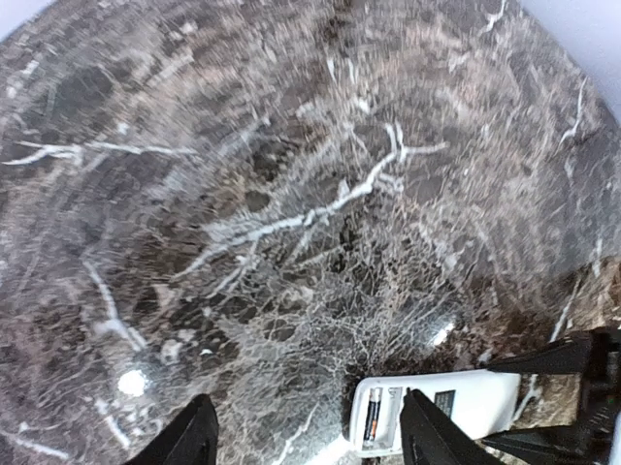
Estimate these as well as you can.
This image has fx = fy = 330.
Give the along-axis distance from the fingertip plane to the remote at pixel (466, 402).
6.3 cm
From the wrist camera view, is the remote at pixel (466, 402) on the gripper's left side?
Nope
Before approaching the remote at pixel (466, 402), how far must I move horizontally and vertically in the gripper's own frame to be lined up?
10.8 cm right, 9.4 cm down
